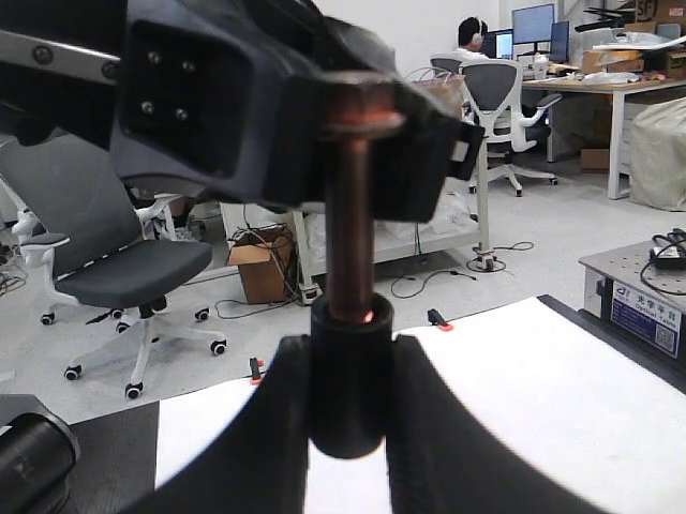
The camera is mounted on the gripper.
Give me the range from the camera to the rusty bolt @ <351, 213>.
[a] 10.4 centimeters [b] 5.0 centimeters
a
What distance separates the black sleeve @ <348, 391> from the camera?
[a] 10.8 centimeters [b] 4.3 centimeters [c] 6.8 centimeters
a
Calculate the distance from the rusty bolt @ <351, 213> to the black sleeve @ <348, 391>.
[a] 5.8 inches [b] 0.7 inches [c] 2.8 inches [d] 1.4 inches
d
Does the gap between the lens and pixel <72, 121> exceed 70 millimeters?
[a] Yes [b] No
a
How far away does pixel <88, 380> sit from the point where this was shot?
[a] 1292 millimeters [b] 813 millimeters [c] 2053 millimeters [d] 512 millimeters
c
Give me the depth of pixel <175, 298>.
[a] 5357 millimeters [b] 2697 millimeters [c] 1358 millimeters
b
